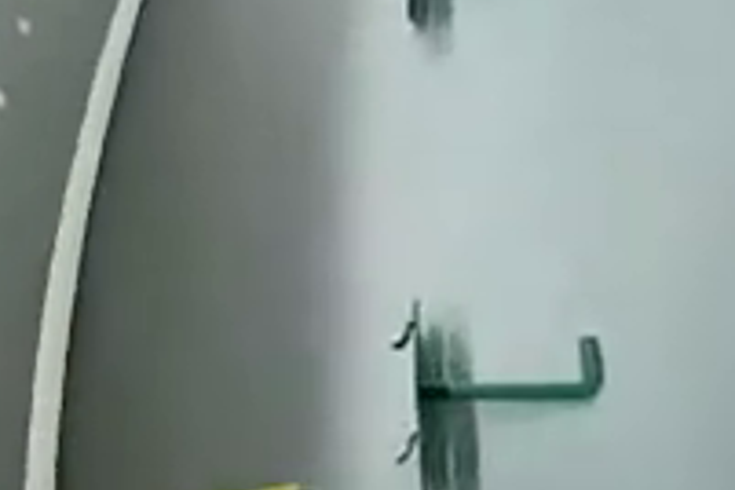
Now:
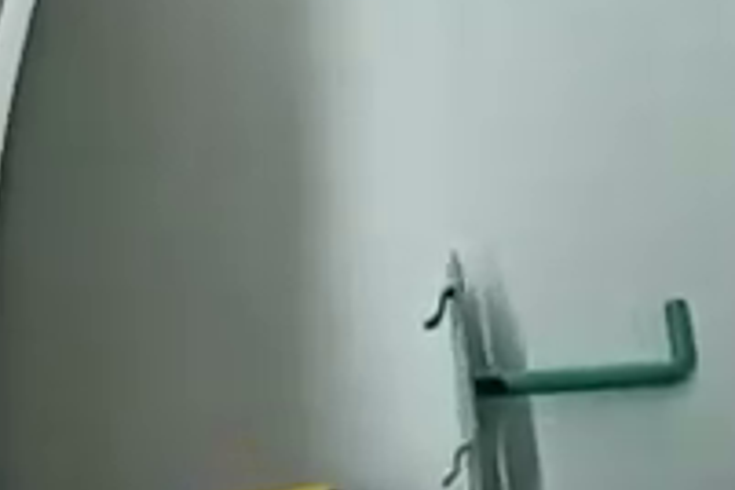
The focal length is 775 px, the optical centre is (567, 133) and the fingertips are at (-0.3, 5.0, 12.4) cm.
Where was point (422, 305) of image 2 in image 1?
[392, 331]
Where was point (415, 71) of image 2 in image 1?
[406, 158]
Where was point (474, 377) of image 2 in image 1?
[421, 387]
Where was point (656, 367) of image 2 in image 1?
[569, 386]
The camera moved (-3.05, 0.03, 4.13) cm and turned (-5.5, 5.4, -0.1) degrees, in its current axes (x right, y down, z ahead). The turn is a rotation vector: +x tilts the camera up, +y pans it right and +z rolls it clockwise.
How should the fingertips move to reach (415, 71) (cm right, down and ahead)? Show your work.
In image 1: (406, 158)
Lens distortion: small
Without the rotation = (406, 158) rotated by (5.5, -5.4, 0.1) degrees = (328, 83)
Parallax in x = 328 - 415 = -87 px
Pixels from centre = 328 - 567 = -239 px
Depth = (focal length * move right - pixels from centre * move ahead) / parallax = (775 * (-3.05) - (-239) * 4.13) / (-87) = (-2363.75 - (-987.07)) / (-87) = -1376.68 / (-87) = 15.8 cm
Right of the camera = (x - centre x) * depth / focal length = (415 - 567) * 15.8 / 775 = -3.1 cm
Down from the camera = (y - centre y) * depth / focal length = (71 - 133) * 15.8 / 775 = -1.3 cm
Offset = (right, down, depth) - fingertips = (-3.1, -1.3, 15.8) - (-0.3, 5.0, 12.4) = (-2.8, -6.3, 3.4) cm
Is that point where the fingertips would close? no
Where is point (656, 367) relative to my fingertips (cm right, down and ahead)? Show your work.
In image 1: (569, 386)
Lens distortion: small
Without the rotation = (569, 386) rotated by (5.5, -5.4, 0.1) degrees = (496, 307)
Parallax in x = 496 - 656 = -160 px
Pixels from centre = 496 - 567 = -71 px
Depth = (focal length * move right - pixels from centre * move ahead) / parallax = (775 * (-3.05) - (-71) * 4.13) / (-160) = (-2363.75 - (-293.23)) / (-160) = -2070.52 / (-160) = 12.9 cm
Right of the camera = (x - centre x) * depth / focal length = (656 - 567) * 12.9 / 775 = 1.5 cm
Down from the camera = (y - centre y) * depth / focal length = (367 - 133) * 12.9 / 775 = 3.9 cm
Offset = (right, down, depth) - fingertips = (1.5, 3.9, 12.9) - (-0.3, 5.0, 12.4) = (1.8, -1.1, 0.5) cm
Is that point where the fingertips would close? yes
